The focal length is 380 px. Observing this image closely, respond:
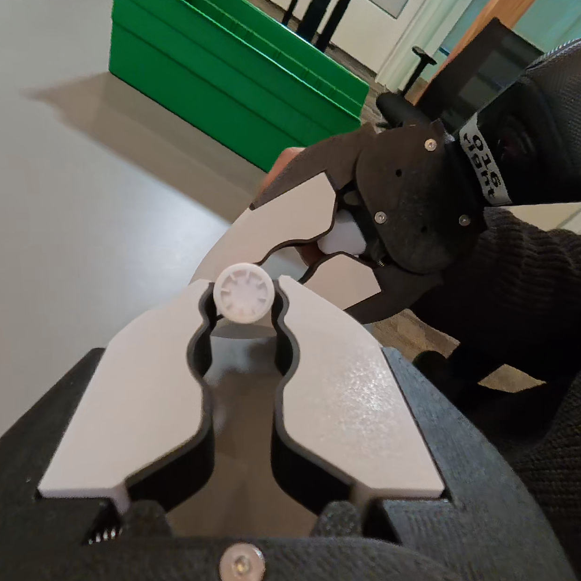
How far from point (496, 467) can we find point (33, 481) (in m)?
0.08

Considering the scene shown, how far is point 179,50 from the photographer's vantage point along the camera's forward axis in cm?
38.6

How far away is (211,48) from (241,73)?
3.6 cm

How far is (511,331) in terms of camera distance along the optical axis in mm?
334

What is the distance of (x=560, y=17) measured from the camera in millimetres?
4647

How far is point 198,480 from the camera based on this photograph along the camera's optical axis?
0.232 ft

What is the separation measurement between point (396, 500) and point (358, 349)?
0.04m

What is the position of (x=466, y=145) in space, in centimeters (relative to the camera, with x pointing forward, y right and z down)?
(18.7, 7.8, -6.5)

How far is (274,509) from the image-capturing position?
7.44 inches

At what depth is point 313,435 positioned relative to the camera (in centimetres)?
7.2

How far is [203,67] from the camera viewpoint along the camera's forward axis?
0.39m

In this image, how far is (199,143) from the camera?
1.366 feet

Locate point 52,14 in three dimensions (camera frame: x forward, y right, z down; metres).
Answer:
(0.442, -0.291, -0.332)

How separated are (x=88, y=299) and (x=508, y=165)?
8.49 inches

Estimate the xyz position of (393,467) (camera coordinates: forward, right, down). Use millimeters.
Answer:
(68, 18, 32)

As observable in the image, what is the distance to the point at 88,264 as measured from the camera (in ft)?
0.75
